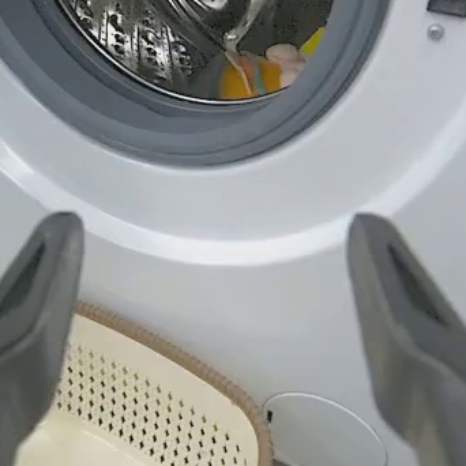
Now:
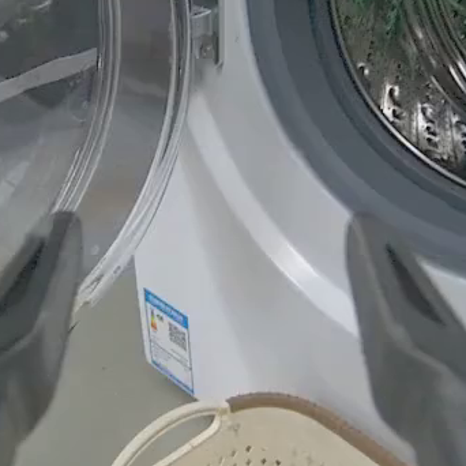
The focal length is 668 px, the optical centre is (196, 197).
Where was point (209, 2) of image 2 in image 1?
out of view
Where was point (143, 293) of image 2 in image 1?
out of view
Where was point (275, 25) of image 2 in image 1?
out of view
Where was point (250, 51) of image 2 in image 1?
out of view
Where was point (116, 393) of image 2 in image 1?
out of view
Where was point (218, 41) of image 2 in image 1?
out of view
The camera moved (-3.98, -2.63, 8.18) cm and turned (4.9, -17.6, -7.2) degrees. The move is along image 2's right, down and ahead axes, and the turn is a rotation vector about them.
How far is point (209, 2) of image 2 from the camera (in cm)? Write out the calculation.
In image 1: out of view, so can't triangulate
Depth by eye ≈ 48.9 cm
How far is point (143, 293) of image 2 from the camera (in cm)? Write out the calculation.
In image 1: out of view, so can't triangulate
Depth by eye ≈ 70.4 cm
